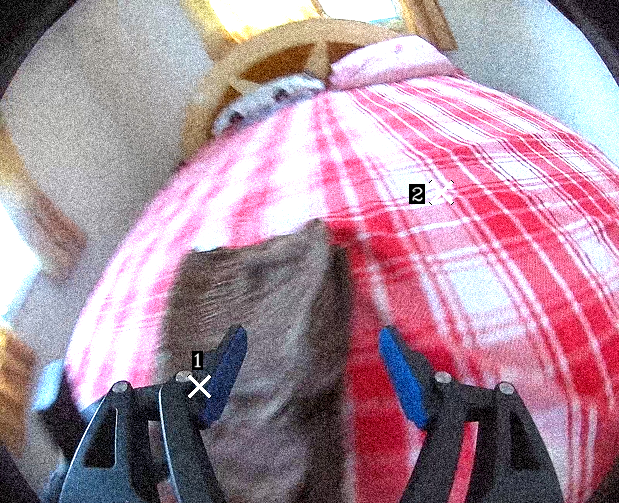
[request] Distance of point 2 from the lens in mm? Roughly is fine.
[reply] 242 millimetres
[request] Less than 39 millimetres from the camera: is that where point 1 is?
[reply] No
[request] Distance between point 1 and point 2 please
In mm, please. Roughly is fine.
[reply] 288 millimetres
